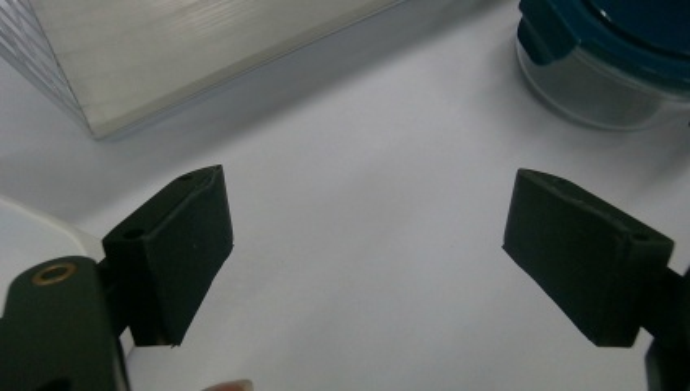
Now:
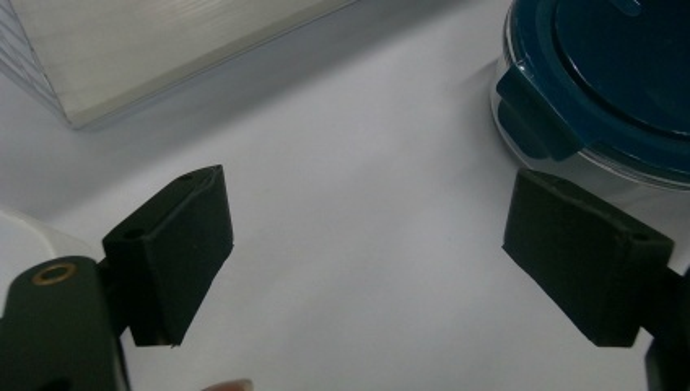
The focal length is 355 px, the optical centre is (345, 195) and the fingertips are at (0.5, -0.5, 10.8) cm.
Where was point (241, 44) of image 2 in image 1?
[256, 59]
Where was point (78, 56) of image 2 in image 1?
[102, 70]
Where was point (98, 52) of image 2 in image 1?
[120, 67]
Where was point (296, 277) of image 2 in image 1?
[301, 281]
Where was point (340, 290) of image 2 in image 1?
[344, 294]
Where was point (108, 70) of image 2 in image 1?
[129, 84]
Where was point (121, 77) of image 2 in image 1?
[141, 90]
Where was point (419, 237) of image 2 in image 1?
[425, 238]
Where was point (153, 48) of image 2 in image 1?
[172, 63]
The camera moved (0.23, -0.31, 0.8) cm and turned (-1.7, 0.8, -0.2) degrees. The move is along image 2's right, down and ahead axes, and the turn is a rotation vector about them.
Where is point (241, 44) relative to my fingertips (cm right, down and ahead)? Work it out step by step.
In image 1: (256, 59)
Lens distortion: small
With the camera's turn undone = (256, 59) rotated by (1.7, -0.8, 0.2) degrees = (250, 46)
Shift in x = 250 - 241 = 9 px, too small to triangulate
Estimated depth ~ 23.3 cm
Right of the camera = (x - centre x) * depth / focal length = (241 - 345) * 23.3 / 355 = -6.8 cm
Down from the camera = (y - centre y) * depth / focal length = (44 - 195) * 23.3 / 355 = -9.9 cm
From the fingertips = (right, down, depth) - fingertips = (-6.8, -9.9, 23.3) - (0.5, -0.5, 10.8) = (-7.3, -9.4, 12.5) cm
Between the fingers? no
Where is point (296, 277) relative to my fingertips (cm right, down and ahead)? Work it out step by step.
In image 1: (301, 281)
Lens distortion: small
With the camera's turn undone = (301, 281) rotated by (1.7, -0.8, 0.2) degrees = (296, 270)
Shift in y = 270 - 277 = -7 px, too small to triangulate
Estimated depth ~ 18.7 cm
Right of the camera = (x - centre x) * depth / focal length = (296 - 345) * 18.7 / 355 = -2.6 cm
Down from the camera = (y - centre y) * depth / focal length = (277 - 195) * 18.7 / 355 = 4.3 cm
From the fingertips = (right, down, depth) - fingertips = (-2.6, 4.3, 18.7) - (0.5, -0.5, 10.8) = (-3.1, 4.8, 7.9) cm
Between the fingers? no
